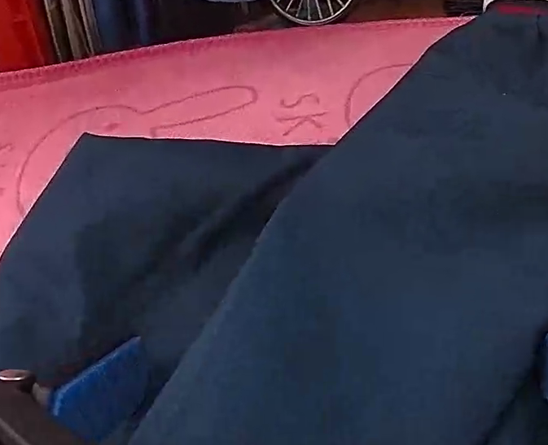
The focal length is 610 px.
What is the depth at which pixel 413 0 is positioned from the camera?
30.2 cm

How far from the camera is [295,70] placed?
26.1cm

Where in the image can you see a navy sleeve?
(391, 252)

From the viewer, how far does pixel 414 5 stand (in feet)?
0.99

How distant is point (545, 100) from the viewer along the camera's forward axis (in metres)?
0.17

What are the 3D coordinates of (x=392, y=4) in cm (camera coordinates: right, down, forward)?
(6.1, -11.4, 30.0)

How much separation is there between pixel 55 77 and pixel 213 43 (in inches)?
3.13

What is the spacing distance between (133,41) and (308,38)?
0.298ft

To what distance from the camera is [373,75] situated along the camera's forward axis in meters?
0.25

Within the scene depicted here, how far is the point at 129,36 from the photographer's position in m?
0.30

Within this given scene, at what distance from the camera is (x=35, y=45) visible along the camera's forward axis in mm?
279

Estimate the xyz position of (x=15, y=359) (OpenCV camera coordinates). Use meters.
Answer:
(-0.071, 0.037, 0.152)

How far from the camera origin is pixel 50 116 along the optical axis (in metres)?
0.26

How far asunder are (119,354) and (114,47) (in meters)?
0.21
